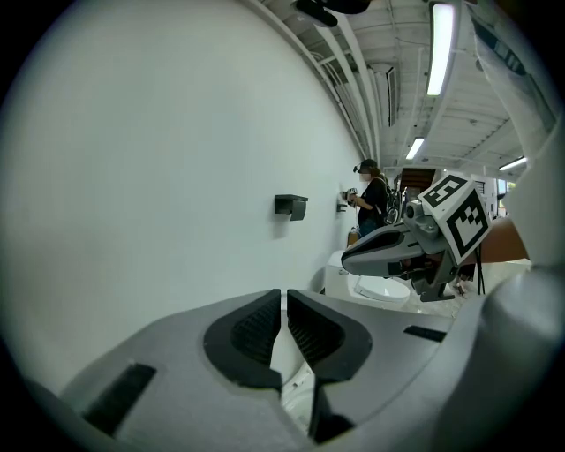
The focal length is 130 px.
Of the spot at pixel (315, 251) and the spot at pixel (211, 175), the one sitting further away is the spot at pixel (315, 251).
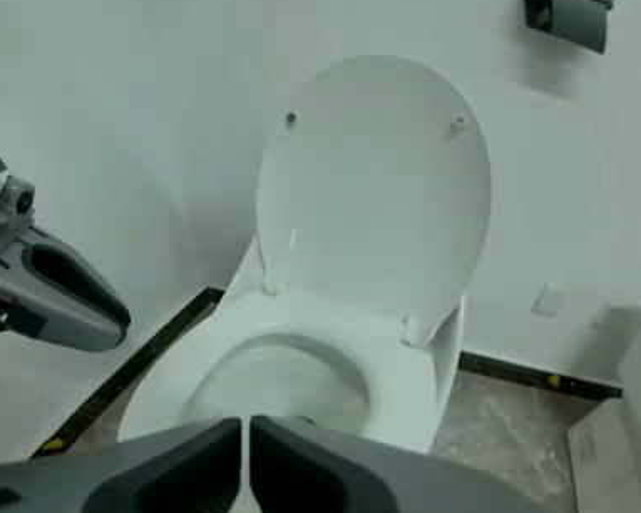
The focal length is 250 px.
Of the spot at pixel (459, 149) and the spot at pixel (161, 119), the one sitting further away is the spot at pixel (161, 119).
